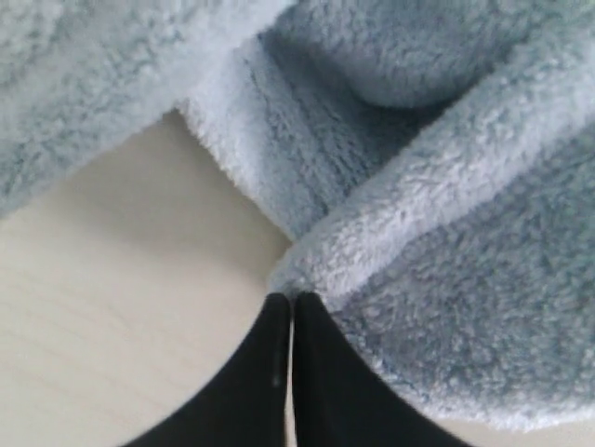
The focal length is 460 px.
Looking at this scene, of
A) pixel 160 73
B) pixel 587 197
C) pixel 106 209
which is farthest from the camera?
pixel 106 209

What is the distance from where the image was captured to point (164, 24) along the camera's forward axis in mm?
74

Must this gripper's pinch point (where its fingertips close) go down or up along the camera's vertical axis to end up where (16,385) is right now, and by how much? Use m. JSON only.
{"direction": "down", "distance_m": 0.023}

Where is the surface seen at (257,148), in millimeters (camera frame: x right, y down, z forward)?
(-10, -14, 118)

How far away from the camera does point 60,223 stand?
0.13m

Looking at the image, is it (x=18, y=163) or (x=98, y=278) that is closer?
(x=18, y=163)

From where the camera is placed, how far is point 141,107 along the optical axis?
0.08m

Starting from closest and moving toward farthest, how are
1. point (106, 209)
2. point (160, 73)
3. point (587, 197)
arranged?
point (160, 73) < point (587, 197) < point (106, 209)

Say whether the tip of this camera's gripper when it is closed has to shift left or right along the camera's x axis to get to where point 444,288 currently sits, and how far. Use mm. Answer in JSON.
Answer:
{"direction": "right", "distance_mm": 39}

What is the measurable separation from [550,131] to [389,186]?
0.119ft

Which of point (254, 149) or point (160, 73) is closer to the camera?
point (160, 73)

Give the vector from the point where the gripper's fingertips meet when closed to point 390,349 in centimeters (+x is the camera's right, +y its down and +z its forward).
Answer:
(2.6, 0.6, 0.1)

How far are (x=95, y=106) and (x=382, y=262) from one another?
74 mm

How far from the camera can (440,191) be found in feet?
0.34

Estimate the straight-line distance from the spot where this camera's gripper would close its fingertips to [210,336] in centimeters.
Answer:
3.1

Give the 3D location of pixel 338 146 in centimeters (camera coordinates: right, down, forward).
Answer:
(1.1, -1.5, 11.7)

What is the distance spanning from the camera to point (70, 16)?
0.08m

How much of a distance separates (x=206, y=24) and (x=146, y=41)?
1.0cm

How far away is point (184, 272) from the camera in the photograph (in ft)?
0.44

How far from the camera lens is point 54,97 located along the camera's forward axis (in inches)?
3.14

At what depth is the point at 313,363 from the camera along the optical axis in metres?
0.08

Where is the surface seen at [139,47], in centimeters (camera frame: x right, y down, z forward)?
(-2.5, -2.6, 7.5)

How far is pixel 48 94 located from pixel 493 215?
100mm

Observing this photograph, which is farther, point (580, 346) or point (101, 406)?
point (101, 406)

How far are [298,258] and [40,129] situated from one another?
0.06 m

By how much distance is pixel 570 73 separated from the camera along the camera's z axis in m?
0.09

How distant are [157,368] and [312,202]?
7.1cm
